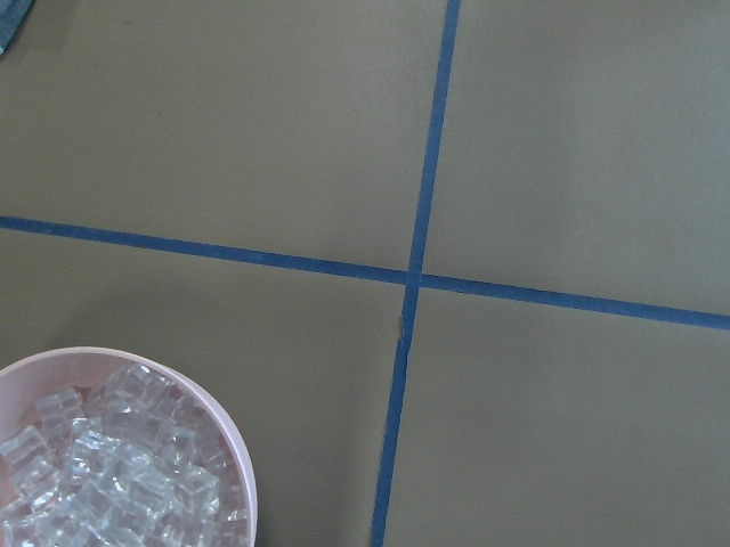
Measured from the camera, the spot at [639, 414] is 37.3 centimeters away.
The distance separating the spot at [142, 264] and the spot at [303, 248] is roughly 12.8 centimeters.
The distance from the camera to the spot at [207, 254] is 40.8 centimeters.
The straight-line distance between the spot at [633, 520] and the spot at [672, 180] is 24.5 centimeters.
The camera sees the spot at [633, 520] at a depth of 36.4 centimeters.
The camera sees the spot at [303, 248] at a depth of 40.3 centimeters.
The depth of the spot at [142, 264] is 41.0 centimeters.
